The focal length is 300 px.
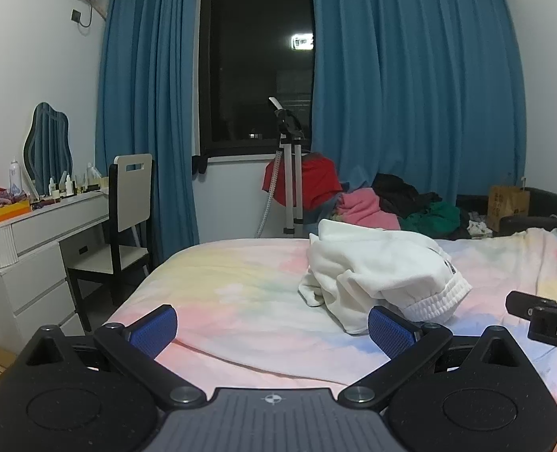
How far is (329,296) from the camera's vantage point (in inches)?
20.71

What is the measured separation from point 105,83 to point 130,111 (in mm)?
350

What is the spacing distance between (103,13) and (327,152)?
7.279 feet

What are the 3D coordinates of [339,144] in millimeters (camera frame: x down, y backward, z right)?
(-523, -1833, 391)

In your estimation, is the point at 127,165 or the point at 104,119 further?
the point at 104,119

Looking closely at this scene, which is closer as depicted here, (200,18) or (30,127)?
(30,127)

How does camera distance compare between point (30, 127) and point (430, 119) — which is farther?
point (430, 119)

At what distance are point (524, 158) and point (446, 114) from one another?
758mm

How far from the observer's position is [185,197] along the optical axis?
1.931m

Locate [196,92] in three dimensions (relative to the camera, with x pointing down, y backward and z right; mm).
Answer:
(-975, -1954, -593)

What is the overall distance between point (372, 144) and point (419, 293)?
157.2cm

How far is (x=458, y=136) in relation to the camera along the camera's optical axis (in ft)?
5.599

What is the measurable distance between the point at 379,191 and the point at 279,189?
61.0cm

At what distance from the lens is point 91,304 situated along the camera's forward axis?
1.729m

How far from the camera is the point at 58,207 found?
3.545ft

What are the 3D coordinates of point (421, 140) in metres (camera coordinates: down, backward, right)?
(-0.579, -1.784, 0.961)

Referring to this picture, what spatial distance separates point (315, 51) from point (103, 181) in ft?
5.336

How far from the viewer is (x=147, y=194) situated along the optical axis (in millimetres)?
1530

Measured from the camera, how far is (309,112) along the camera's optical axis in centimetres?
194.9

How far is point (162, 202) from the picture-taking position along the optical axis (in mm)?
1941

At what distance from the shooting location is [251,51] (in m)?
1.920
